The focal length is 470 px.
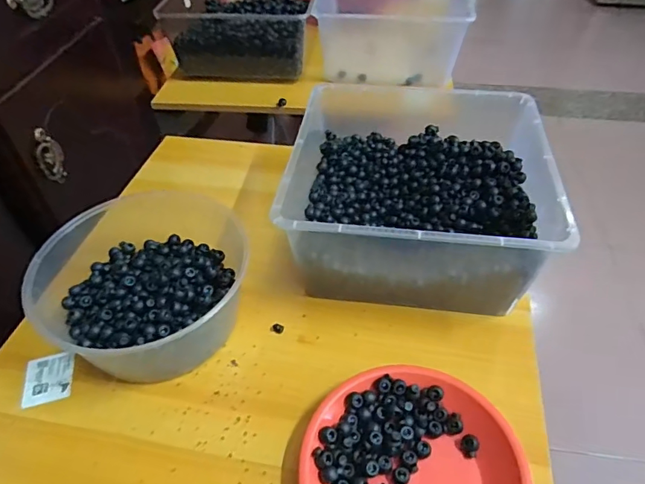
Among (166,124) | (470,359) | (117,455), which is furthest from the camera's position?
(166,124)

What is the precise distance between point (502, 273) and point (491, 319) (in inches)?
2.94

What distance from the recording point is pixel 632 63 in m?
1.90

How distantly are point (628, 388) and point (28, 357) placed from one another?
1.14 meters

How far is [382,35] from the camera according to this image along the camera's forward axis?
3.347ft

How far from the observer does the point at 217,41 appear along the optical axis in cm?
90.4

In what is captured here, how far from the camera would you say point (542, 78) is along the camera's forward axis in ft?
7.21

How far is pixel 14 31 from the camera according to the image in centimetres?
59.8

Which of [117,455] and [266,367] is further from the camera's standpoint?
[266,367]

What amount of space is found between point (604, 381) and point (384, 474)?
91.2 cm

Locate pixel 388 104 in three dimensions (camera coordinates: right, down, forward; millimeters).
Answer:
(131, -272, 931)

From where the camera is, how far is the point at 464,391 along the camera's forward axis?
0.46 metres

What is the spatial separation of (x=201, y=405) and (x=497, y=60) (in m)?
2.35

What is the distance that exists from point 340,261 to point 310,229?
7.7cm

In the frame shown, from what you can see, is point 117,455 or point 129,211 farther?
point 129,211

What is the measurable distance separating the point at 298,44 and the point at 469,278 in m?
0.59

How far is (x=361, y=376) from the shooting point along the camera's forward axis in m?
0.48

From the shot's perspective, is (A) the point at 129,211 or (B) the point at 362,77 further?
(B) the point at 362,77

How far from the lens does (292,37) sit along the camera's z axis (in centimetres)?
88.0

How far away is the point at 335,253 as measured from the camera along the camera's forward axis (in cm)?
52.9

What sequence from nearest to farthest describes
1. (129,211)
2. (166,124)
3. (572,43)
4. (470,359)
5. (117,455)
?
(117,455) → (470,359) → (129,211) → (166,124) → (572,43)

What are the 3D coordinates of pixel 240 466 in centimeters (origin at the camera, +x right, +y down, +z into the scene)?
(-7.7, 21.1, 44.6)

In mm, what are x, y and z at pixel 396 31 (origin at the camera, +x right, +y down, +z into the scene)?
(162, -459, 1031)
